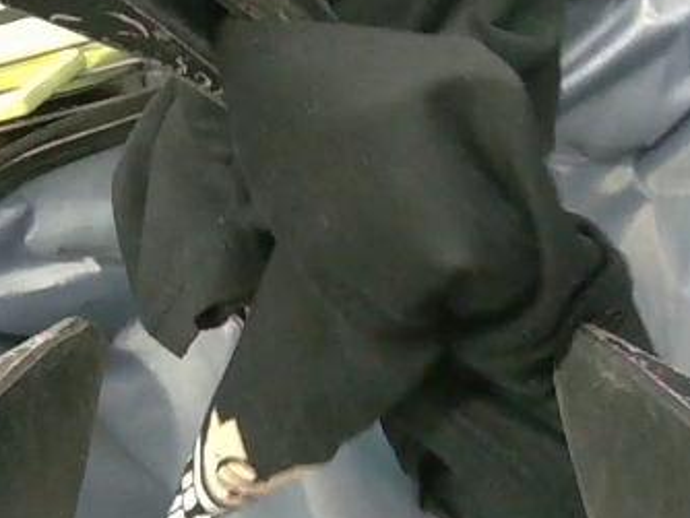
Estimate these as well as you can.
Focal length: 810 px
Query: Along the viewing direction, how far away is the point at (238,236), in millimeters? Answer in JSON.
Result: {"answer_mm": 199}
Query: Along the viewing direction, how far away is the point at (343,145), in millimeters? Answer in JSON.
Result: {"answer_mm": 133}
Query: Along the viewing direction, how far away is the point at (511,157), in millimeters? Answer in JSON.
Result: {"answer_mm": 132}
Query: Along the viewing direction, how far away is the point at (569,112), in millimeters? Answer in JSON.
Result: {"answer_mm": 436}
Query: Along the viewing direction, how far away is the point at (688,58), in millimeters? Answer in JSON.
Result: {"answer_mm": 411}
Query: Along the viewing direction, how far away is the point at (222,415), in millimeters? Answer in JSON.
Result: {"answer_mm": 203}
